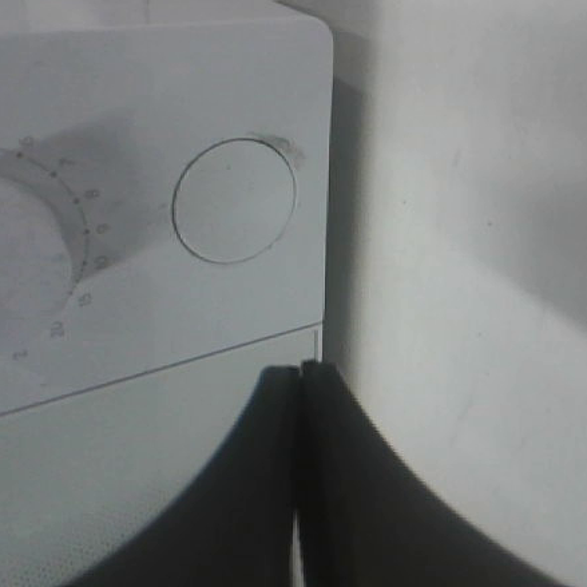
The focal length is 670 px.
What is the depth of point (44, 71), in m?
0.151
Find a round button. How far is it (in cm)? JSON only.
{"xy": [234, 199], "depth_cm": 18.4}
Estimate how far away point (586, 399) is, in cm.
14.0
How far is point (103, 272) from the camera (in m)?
0.175
